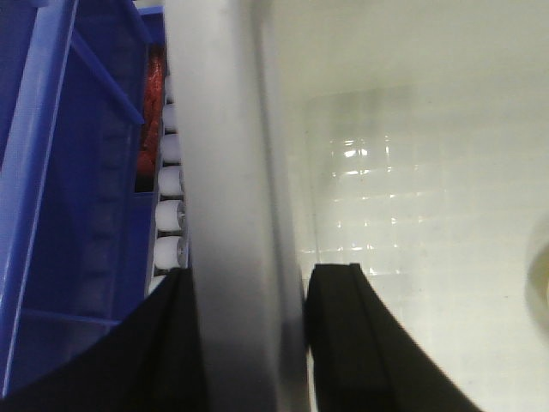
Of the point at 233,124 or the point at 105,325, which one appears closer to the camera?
the point at 233,124

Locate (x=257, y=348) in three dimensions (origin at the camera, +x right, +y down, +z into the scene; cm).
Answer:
(-0.1, 3.0, 8.0)

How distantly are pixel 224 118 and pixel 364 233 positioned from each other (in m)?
0.23

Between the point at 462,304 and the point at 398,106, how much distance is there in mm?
137

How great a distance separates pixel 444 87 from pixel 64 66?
249 mm

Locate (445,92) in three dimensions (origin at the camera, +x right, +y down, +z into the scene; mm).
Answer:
(122, -65, 288)

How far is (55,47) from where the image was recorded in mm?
265

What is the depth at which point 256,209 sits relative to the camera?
0.257 feet

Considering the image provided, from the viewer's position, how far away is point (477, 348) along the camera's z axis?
28.3 cm

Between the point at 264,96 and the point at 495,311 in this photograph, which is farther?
the point at 495,311

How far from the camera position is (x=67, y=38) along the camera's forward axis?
27.6 centimetres

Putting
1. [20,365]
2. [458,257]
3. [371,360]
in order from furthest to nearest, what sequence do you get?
[458,257], [20,365], [371,360]

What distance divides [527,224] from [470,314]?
0.07 m

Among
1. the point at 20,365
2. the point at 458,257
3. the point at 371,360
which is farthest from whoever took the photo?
the point at 458,257

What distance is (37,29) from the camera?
0.878ft

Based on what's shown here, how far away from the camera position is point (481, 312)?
282mm

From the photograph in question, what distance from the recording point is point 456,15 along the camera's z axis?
0.741 feet

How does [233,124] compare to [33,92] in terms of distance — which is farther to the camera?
[33,92]

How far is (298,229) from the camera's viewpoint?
0.31 m

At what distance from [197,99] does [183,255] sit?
1.006ft

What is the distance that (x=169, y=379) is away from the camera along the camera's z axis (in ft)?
0.24

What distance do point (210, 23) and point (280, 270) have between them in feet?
0.16

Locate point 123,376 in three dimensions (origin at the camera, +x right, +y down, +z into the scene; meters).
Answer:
(-0.022, 0.030, 0.068)
